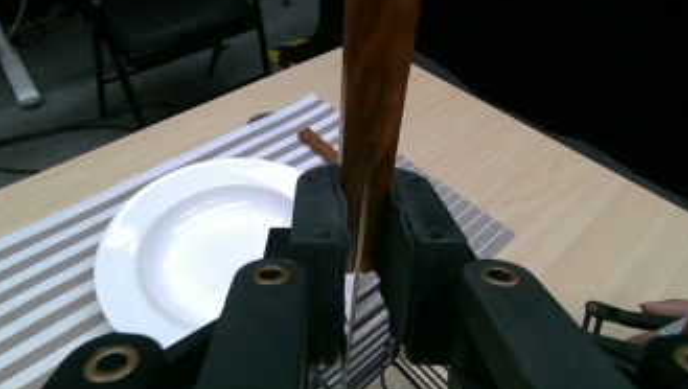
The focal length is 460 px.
Prompt: What is the distance between the camera and the knife at (381, 59)?
Response: ~7.5 centimeters

Prompt: Which of point (446, 166) or point (17, 237) is the shorter distance from the camera?
Response: Point (17, 237)

Prompt: I need to know which is nearer the camera, point (65, 147) or point (7, 308).
Response: Point (7, 308)

Prompt: Is point (5, 124) nearer than 60 centimeters to the camera or not? Reply YES or NO.
Response: NO

